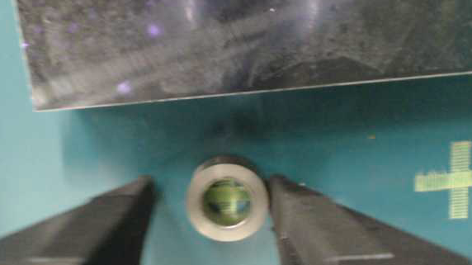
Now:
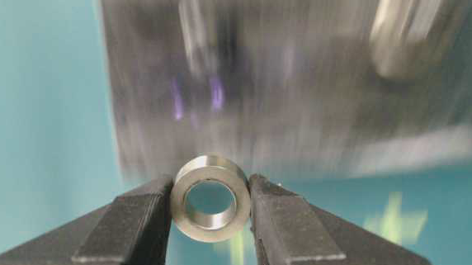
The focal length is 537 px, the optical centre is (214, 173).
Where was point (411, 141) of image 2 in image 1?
out of view
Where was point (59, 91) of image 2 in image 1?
out of view
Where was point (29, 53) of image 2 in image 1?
out of view
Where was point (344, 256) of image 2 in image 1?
on the gripper
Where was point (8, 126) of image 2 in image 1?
out of view
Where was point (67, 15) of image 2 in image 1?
out of view
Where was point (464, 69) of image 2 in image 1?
out of view
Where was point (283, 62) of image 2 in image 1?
out of view
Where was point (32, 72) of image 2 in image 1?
out of view
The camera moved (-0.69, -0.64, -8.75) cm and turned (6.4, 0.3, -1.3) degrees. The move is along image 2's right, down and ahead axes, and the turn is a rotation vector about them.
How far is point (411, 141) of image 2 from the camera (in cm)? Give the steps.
Same point in image 1: out of view, so can't triangulate
Estimated depth ≈ 21.7 cm
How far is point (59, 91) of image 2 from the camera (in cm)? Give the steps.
Same point in image 1: out of view, so can't triangulate
Estimated depth ≈ 24.7 cm
